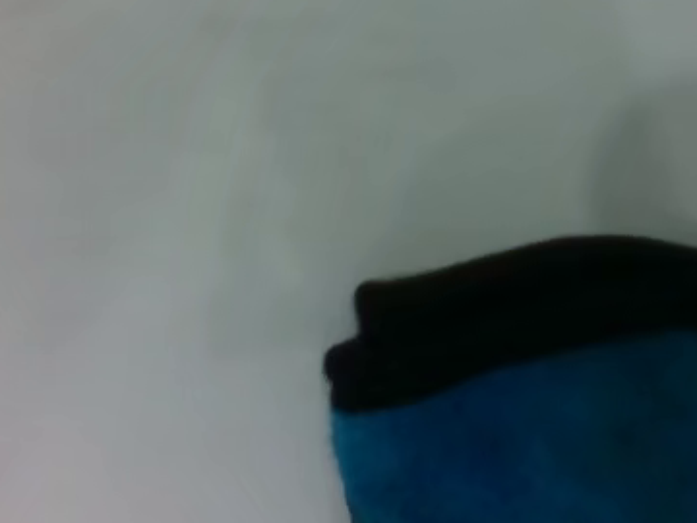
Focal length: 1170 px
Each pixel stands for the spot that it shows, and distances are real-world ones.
What is the distance between point 59,295 and point 126,512, measured point to point?
=> Around 0.033 m.
If I'm looking through this camera, how far away is point 273,504?
=> Roughly 0.179 m from the viewpoint.
Camera distance of point 124,421?
=> Point 124,421 sits about 0.178 m away.
Point 299,115 — depth?
=> The depth is 0.180 m.
Need depth of point 484,258 from the camera.
=> I'd say 0.181 m.
What's the range from the camera to point 59,295?
=> Somewhere near 0.178 m.
